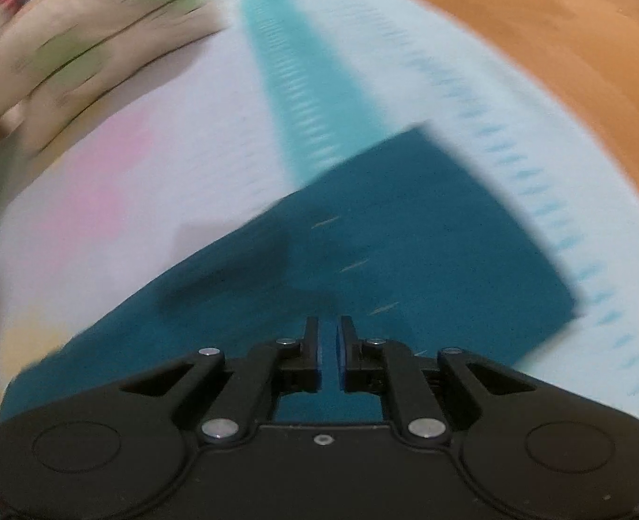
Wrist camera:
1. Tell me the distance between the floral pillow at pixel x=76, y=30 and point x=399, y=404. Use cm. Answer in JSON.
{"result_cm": 66.3}
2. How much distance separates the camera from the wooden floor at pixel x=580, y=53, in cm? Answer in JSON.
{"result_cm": 115.4}
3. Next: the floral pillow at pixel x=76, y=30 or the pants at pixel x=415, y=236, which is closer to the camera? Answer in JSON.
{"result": "pants"}
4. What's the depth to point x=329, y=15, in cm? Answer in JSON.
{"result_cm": 44.4}
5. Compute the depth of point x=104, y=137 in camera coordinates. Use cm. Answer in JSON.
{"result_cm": 50.4}
